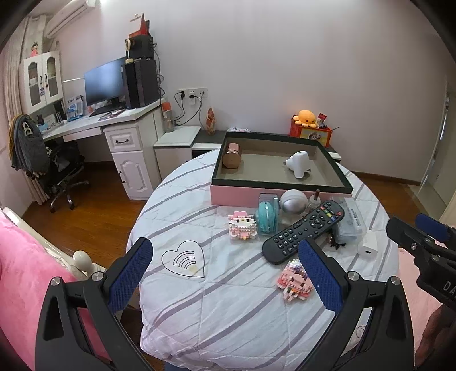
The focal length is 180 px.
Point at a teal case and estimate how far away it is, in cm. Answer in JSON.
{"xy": [267, 218], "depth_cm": 26.5}
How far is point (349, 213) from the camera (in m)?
0.250
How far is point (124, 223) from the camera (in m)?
1.199
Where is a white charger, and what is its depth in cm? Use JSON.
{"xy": [368, 247], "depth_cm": 21.1}
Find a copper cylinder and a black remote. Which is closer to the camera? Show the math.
Copper cylinder: pixel (231, 155), depth ≈ 40.8 cm
Black remote: pixel (303, 231), depth ≈ 24.4 cm
Depths: 24.4 < 40.8
Closer to the camera: black remote
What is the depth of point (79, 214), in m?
1.226
